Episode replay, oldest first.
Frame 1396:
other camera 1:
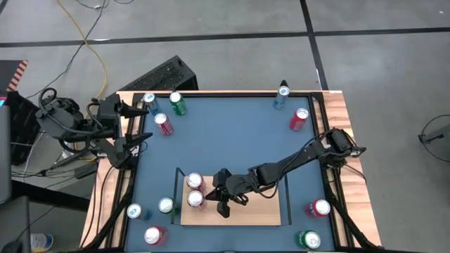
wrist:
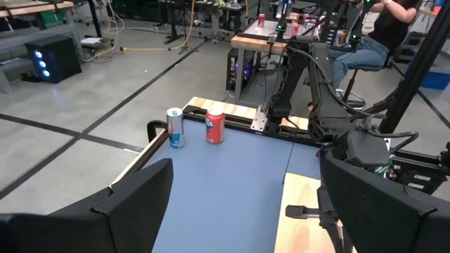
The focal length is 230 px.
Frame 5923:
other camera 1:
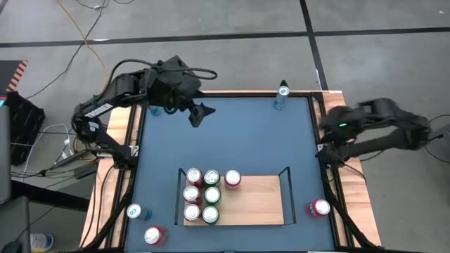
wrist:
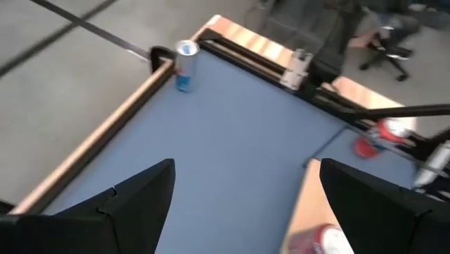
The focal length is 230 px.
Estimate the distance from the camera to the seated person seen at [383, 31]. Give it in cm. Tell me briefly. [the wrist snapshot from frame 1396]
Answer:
206 centimetres from the camera.
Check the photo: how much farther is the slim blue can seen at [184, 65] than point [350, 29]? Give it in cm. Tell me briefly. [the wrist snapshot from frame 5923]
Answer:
The gap is 9 centimetres.
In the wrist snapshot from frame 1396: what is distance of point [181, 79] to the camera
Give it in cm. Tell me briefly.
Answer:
Point [181, 79] sits about 335 centimetres away.
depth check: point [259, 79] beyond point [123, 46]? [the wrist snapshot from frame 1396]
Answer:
no
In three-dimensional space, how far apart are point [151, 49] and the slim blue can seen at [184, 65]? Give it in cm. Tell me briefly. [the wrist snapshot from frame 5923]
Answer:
Just about 18 centimetres.
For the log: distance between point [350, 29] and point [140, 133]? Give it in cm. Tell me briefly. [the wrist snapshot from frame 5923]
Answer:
Roughly 52 centimetres.
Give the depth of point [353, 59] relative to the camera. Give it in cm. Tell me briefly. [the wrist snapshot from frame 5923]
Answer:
It's about 232 centimetres away.
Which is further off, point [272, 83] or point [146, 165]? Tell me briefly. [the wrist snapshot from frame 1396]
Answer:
Point [272, 83] is the farther one.
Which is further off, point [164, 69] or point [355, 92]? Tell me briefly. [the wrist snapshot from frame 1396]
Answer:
point [164, 69]
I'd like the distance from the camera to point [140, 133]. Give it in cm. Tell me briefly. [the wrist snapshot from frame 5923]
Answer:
About 54 centimetres from the camera.
